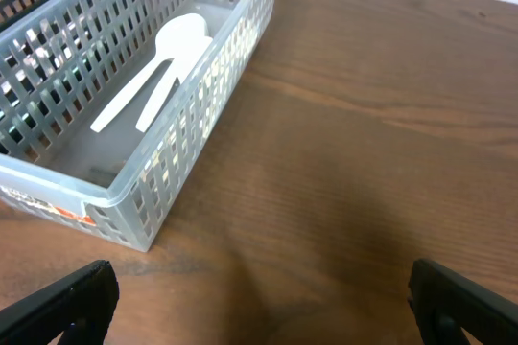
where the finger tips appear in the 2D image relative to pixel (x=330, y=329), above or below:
above
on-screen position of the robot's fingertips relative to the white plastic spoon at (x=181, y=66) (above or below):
below
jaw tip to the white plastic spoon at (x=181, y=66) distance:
0.258 meters
